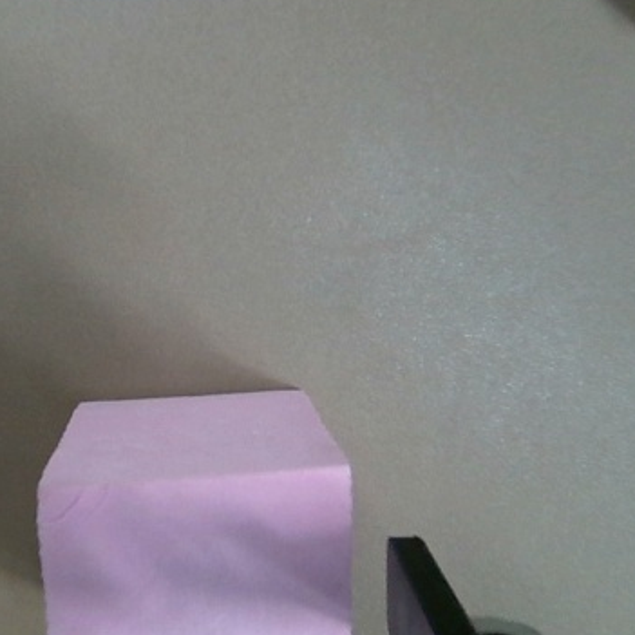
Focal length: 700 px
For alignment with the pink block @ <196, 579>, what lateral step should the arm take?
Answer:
Right by 0.4 cm.
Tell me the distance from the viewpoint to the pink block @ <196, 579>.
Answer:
13.5 cm.
